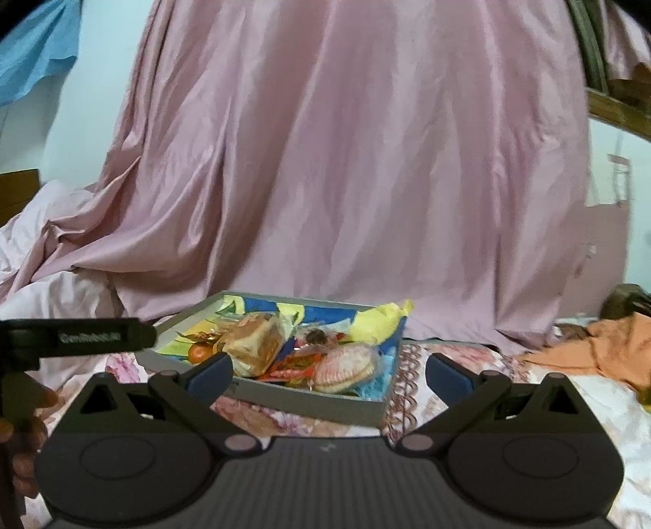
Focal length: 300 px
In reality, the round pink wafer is 7.8 centimetres wide.
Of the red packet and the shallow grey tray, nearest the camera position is the shallow grey tray.
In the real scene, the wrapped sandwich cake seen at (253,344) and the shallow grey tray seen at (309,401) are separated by 9.6 centimetres, point to point.
